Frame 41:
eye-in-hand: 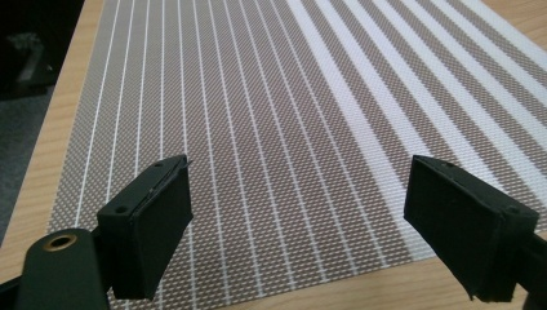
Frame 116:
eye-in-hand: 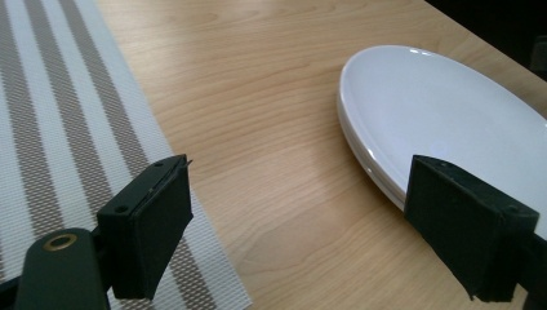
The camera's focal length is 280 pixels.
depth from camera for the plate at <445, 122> around 9.5 in
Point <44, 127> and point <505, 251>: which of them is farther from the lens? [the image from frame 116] point <44, 127>
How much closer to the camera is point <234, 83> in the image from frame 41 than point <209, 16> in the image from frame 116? 3.7 in
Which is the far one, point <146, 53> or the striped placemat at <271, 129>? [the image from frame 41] point <146, 53>
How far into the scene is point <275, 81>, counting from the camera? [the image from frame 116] around 9.2 in
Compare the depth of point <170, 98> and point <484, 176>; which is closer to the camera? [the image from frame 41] point <484, 176>
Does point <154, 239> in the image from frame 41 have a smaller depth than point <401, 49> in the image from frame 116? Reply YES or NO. YES
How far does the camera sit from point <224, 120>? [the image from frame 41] around 6.3 in
